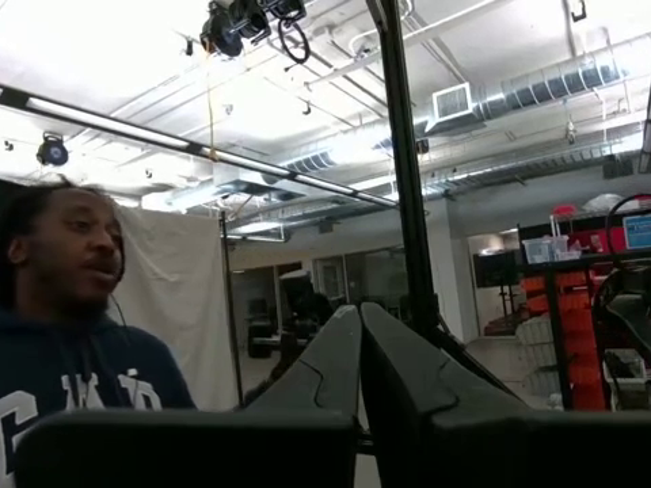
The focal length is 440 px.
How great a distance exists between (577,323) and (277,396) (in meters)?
3.095

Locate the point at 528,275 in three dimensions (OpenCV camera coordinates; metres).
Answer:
(1.356, 0.214, 2.991)

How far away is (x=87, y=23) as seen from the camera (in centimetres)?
271.3

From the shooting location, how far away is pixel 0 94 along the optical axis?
250.7 cm

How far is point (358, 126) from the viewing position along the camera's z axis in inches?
166.51

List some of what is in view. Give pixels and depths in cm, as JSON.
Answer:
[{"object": "person", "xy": [53, 354], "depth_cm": 58.2}]

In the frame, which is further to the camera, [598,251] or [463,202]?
[463,202]

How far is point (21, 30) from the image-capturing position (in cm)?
267.6

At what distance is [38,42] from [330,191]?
3.034m

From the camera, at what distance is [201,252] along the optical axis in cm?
301.3

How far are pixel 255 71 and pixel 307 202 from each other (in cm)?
198.5

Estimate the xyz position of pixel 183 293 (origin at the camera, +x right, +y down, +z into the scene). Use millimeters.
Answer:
(-914, 319, 2811)

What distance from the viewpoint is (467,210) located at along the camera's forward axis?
5.106 m

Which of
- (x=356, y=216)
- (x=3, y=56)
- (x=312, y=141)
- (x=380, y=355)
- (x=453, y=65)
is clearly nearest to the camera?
(x=380, y=355)

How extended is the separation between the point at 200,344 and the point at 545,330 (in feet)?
7.393

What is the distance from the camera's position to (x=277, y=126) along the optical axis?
161.05 inches

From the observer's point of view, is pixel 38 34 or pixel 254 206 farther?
pixel 254 206

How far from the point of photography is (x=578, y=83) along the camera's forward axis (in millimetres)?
3457
